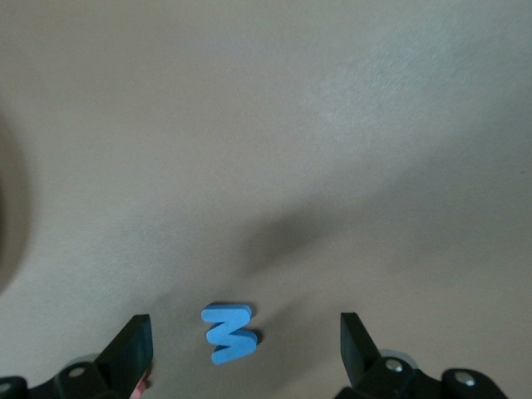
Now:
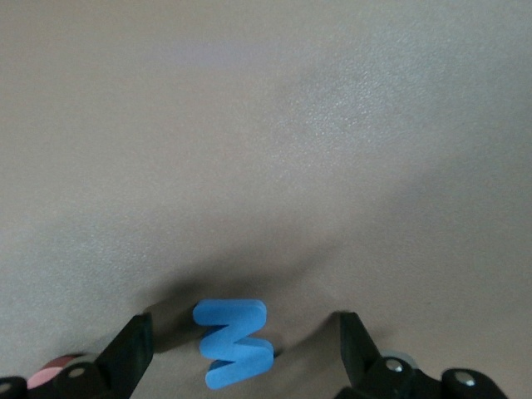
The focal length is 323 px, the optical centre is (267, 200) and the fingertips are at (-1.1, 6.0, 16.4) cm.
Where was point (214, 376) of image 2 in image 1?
[217, 356]
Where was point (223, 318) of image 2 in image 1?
[221, 317]
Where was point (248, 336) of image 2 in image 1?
[238, 329]
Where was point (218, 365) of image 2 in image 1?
[219, 348]
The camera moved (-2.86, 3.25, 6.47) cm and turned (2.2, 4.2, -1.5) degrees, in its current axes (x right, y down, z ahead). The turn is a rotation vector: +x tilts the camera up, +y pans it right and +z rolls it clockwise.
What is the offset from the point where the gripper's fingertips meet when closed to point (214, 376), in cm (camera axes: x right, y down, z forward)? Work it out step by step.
Match in image 1: (217, 356)
Lens distortion: small
Corrected for the turn = (217, 356) rotated by (-2.2, -4.2, 1.5) degrees = (187, 372)
Disparity in x = 187 − 214 = -27 px
Pixels from centre = 187 − 267 = -80 px
Depth = (focal length × move right − pixels from centre × move ahead) / disparity = (323 × (-2.86) − (-80) × 6.47) / (-27) = (-923.78 − (-517.6)) / (-27) = -406.18 / (-27) = 15.0 cm
Right of the camera = (x − centre x) × depth / focal length = (214 − 267) × 15.0 / 323 = -2.5 cm
Down from the camera = (y − centre y) × depth / focal length = (376 − 200) × 15.0 / 323 = 8.2 cm
Offset = (right, down, depth) − fingertips = (-2.5, 8.2, 15.0) − (-1.1, 6.0, 16.4) = (-1.4, 2.2, -1.4) cm
Between the fingers? no
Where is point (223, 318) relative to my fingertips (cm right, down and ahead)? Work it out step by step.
Match in image 1: (221, 317)
Lens distortion: small
Corrected for the turn = (221, 317) rotated by (-2.2, -4.2, 1.5) degrees = (192, 331)
Disparity in x = 192 − 223 = -31 px
Pixels from centre = 192 − 267 = -75 px
Depth = (focal length × move right − pixels from centre × move ahead) / disparity = (323 × (-2.86) − (-75) × 6.47) / (-31) = (-923.78 − (-485.25)) / (-31) = -438.53 / (-31) = 14.1 cm
Right of the camera = (x − centre x) × depth / focal length = (223 − 267) × 14.1 / 323 = -1.9 cm
Down from the camera = (y − centre y) × depth / focal length = (318 − 200) × 14.1 / 323 = 5.2 cm
Offset = (right, down, depth) − fingertips = (-1.9, 5.2, 14.1) − (-1.1, 6.0, 16.4) = (-0.8, -0.8, -2.3) cm
Between the fingers? maybe
